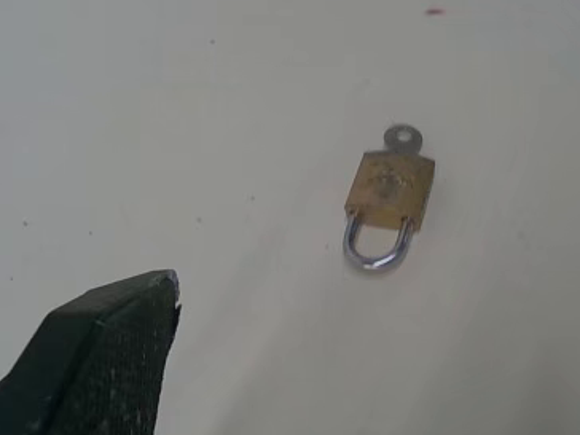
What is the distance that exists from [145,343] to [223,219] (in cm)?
12.7

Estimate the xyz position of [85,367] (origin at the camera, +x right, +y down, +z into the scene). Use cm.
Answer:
(-2.2, 1.6, 6.9)

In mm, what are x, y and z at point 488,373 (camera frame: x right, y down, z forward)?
(52, 41, 161)

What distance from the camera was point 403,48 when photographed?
0.245 m

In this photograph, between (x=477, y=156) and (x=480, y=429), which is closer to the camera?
(x=480, y=429)

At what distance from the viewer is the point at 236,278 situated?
20.1 cm

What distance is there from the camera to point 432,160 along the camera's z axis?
7.93 inches

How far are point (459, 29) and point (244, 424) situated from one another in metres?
0.169

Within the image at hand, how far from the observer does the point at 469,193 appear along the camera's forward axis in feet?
0.650

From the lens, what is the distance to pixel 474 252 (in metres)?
0.185

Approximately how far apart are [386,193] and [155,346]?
0.115m

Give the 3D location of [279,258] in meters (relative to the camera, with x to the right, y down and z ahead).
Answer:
(-0.003, 0.014, 0.202)

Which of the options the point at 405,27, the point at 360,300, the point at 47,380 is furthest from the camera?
the point at 405,27

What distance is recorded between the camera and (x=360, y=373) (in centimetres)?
17.3

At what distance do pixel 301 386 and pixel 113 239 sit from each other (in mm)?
89

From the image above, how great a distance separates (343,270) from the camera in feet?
0.634

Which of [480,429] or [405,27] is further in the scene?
[405,27]

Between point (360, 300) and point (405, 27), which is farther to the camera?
point (405, 27)

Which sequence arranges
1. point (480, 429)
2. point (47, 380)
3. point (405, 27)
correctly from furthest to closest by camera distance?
point (405, 27) > point (480, 429) > point (47, 380)

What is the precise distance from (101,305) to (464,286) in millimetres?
124

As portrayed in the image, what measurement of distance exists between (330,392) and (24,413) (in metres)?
0.119

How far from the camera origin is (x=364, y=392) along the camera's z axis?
0.170 metres

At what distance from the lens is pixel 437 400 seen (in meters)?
0.162
